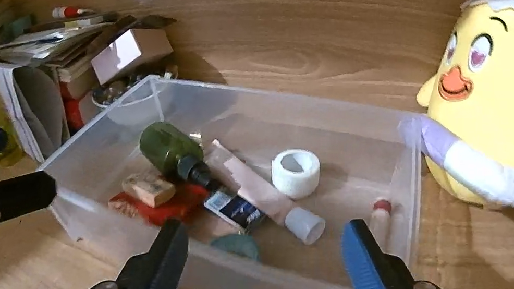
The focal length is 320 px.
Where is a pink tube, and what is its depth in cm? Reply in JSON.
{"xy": [263, 197], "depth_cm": 25.8}
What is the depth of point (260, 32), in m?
0.347
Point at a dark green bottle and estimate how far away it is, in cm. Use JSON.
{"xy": [169, 148], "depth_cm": 27.1}
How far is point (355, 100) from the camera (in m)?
0.364
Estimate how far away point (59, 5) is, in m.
0.382
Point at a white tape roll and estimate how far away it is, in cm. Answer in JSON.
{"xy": [295, 172], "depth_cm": 27.6}
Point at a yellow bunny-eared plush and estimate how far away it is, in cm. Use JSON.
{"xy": [508, 109], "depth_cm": 17.0}
